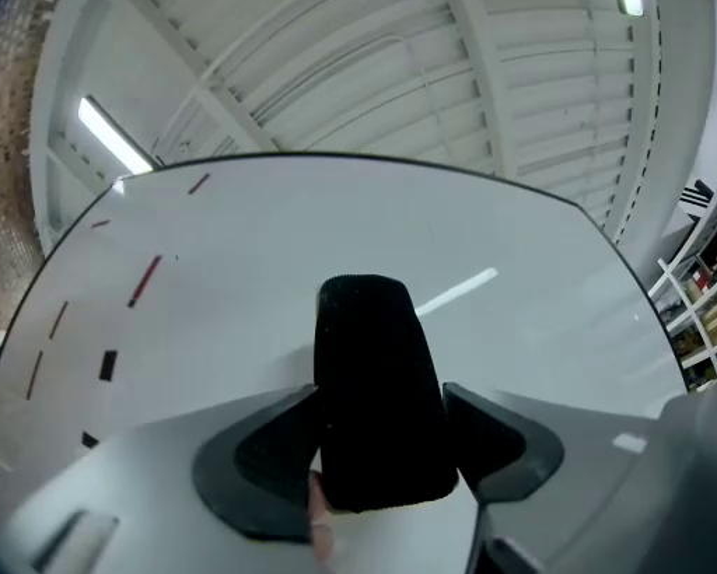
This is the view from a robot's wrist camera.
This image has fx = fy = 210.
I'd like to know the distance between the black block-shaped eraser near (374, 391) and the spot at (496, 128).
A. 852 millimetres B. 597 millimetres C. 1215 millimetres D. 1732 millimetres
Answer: D.
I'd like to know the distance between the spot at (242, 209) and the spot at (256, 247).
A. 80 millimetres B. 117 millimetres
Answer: A.
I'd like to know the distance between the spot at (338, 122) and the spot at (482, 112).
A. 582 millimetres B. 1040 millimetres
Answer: B.
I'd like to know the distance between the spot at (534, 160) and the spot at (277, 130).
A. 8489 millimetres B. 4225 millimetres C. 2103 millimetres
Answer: C.
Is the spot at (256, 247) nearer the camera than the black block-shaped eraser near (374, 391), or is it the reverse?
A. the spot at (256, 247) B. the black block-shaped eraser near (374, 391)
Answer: B.
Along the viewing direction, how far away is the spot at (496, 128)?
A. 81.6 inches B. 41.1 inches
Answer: B.
